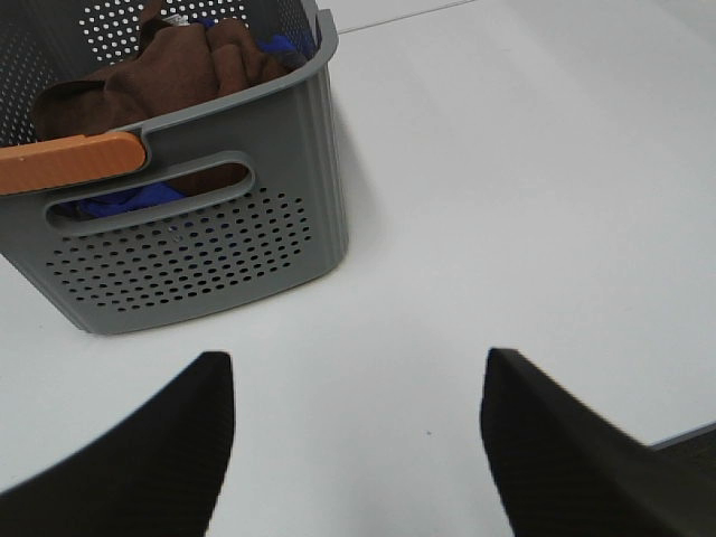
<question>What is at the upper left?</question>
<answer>It is a grey plastic basket with cloth items inside.</answer>
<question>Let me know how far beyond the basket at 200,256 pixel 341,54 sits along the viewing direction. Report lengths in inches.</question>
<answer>about 12 inches</answer>
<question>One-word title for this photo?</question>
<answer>Laundry</answer>
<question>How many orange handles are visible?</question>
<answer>Just one</answer>
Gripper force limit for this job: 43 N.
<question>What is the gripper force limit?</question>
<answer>The gripper force limit is 43 N.</answer>
